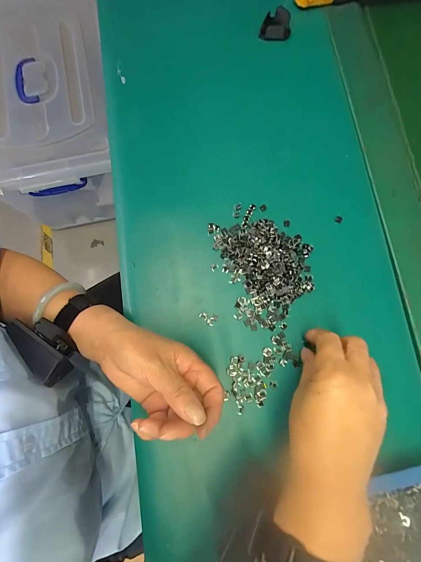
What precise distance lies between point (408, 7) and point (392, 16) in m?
0.018

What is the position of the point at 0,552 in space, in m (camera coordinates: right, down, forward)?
(-0.135, 0.172, 0.168)

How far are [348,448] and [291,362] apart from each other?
9.7 cm

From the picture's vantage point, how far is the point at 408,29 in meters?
0.450

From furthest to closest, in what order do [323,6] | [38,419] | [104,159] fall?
[104,159], [323,6], [38,419]

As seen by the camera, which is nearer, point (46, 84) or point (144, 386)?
point (144, 386)

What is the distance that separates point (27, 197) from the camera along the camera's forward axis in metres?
0.912

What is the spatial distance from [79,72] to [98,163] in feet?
1.754

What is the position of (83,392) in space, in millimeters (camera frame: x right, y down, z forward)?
(-170, 147, 359)

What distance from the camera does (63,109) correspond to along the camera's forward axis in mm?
752

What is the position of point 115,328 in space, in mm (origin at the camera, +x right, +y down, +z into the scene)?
(-93, 45, 263)

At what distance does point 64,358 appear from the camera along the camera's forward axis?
24.7 cm

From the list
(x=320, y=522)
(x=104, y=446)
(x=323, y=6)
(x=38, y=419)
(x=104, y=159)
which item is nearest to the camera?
(x=320, y=522)

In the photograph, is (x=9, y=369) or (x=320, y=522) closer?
(x=320, y=522)

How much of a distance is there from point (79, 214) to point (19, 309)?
853 mm

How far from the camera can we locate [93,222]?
3.537ft

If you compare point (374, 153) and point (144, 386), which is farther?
point (374, 153)

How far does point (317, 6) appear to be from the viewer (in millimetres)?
400

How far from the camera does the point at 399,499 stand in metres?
0.269

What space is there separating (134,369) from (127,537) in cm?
33.6

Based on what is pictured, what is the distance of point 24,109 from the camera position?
75.7 cm

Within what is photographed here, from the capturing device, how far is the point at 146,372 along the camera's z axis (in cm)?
23.7

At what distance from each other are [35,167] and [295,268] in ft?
2.413
